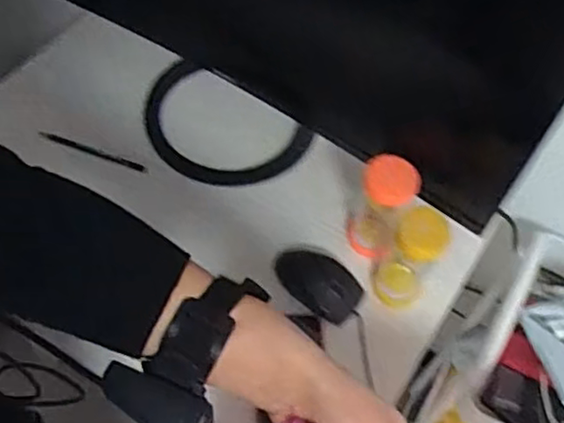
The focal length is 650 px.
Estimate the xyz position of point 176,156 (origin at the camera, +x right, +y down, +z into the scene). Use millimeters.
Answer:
(-135, -69, 829)

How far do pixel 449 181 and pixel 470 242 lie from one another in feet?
0.34

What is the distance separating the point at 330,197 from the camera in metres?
0.80

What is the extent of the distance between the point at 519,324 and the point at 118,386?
21.09 inches

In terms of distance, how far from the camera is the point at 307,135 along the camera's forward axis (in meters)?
0.80

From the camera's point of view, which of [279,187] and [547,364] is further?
[279,187]

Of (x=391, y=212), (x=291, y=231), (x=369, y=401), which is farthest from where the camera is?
(x=291, y=231)

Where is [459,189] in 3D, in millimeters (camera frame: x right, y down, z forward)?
(221, -27, 815)

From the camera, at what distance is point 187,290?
38.9 centimetres

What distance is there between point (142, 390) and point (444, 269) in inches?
18.05

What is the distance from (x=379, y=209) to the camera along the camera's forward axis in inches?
27.32

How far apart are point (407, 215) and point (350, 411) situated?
32.5cm

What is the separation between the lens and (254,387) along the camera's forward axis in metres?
0.39

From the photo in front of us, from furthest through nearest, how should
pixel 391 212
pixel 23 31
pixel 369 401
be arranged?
1. pixel 23 31
2. pixel 391 212
3. pixel 369 401

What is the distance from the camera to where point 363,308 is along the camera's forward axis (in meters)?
0.75

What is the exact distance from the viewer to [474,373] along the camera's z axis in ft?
2.49

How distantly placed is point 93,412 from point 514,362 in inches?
32.72

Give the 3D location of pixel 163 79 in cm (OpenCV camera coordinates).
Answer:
(-16.3, -18.1, 90.0)

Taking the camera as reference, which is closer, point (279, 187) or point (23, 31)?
point (279, 187)

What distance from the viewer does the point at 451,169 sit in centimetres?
81.4

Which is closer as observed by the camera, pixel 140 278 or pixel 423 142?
pixel 140 278

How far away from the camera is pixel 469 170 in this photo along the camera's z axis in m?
0.80

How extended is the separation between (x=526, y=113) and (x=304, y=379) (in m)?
0.51
